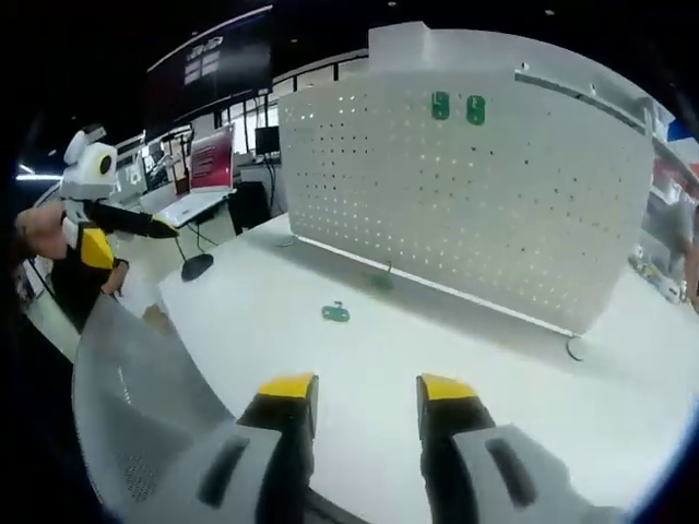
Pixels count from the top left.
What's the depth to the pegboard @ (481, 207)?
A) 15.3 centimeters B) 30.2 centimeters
B)
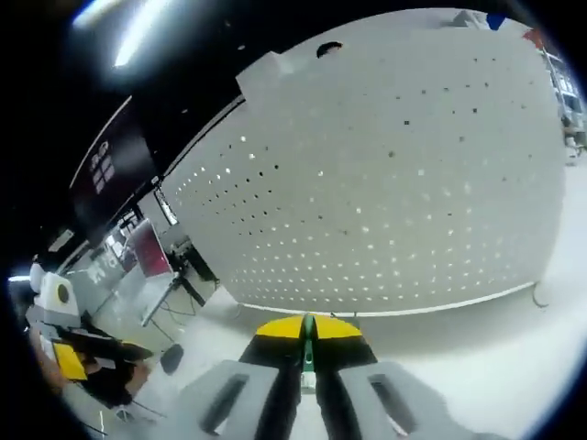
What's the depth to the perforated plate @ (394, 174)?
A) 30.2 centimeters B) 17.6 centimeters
B)
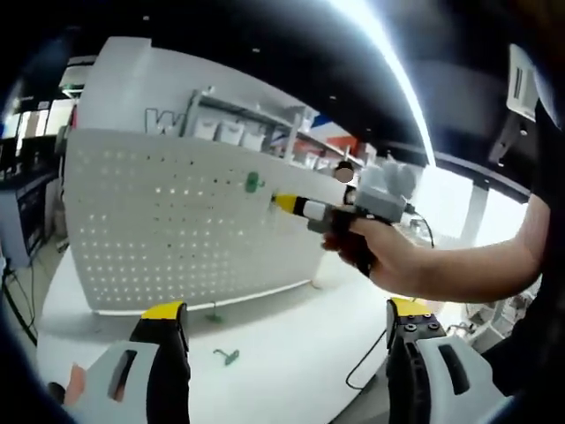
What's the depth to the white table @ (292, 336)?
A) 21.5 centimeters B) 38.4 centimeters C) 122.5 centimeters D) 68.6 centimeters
B)
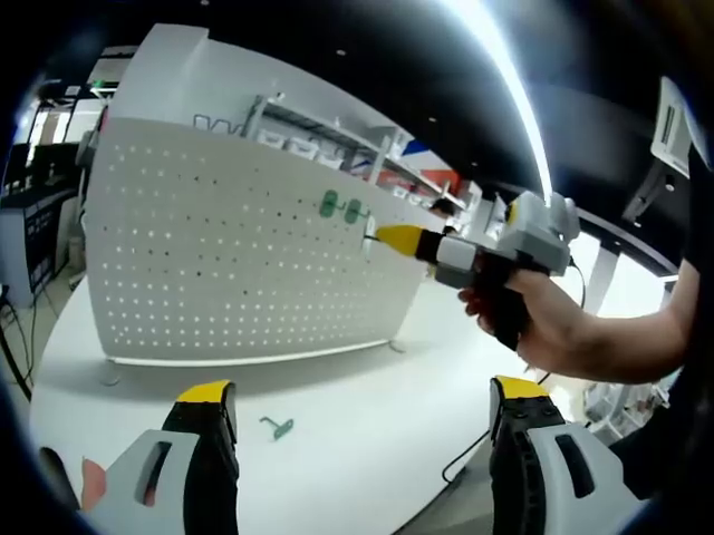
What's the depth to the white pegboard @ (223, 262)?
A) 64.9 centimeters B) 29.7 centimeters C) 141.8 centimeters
B)
